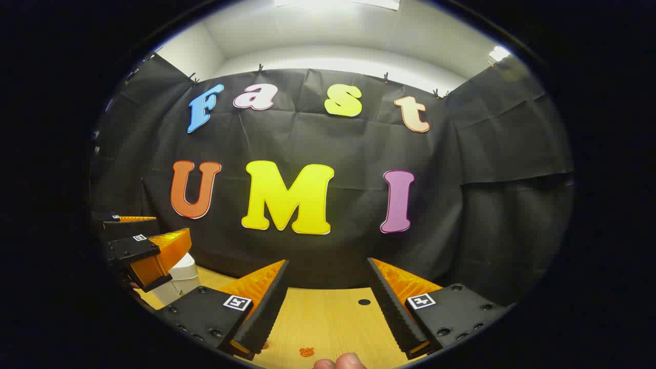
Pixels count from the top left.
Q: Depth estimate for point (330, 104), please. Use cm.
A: Around 74.8 cm
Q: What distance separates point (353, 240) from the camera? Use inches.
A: Around 25.2 in
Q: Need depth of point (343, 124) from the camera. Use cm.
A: Around 72.7 cm
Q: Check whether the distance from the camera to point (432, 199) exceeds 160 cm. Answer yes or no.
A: No
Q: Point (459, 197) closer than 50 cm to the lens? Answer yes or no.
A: No
